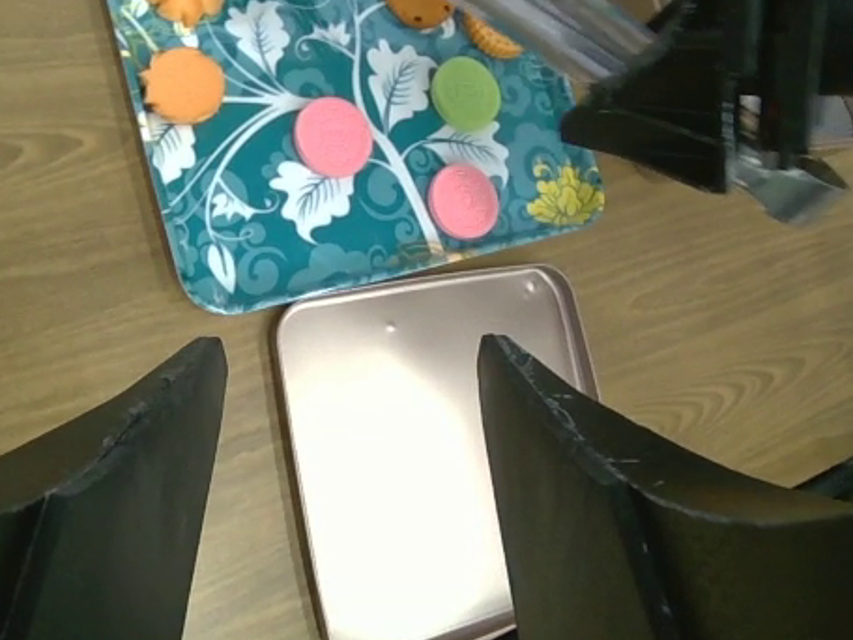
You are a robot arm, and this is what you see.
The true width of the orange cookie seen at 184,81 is 3.9 cm.
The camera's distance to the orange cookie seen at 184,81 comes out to 36.0 cm.
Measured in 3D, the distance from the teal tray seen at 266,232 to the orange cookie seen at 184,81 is 8.5 cm.
